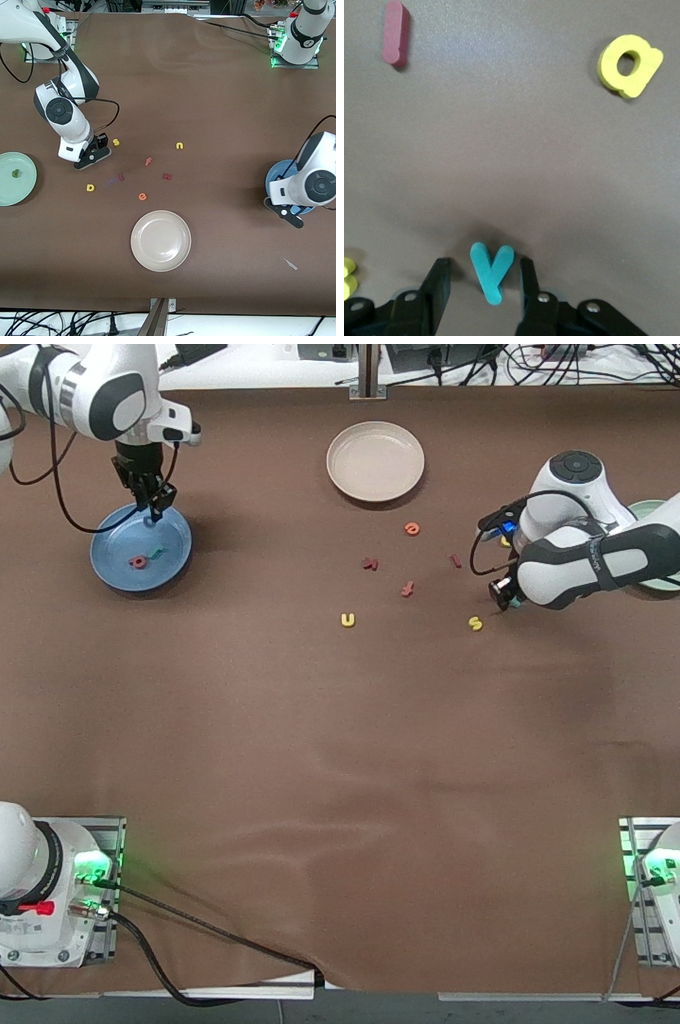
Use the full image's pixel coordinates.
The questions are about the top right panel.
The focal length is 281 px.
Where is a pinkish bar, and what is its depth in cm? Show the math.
Position in the image: (397, 32)
Edge pixels: (383, 32), (408, 34)
Apparent size = sqrt((408 - 383)^2 + (34 - 32)^2) = 25 px
True size: about 1.1 cm
Distance = focal length * true size / apparent size = 281 * 1.1 / 25 = 12.4 cm
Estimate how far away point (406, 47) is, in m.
0.140
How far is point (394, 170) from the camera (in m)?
0.151
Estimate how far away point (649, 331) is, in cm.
16.1
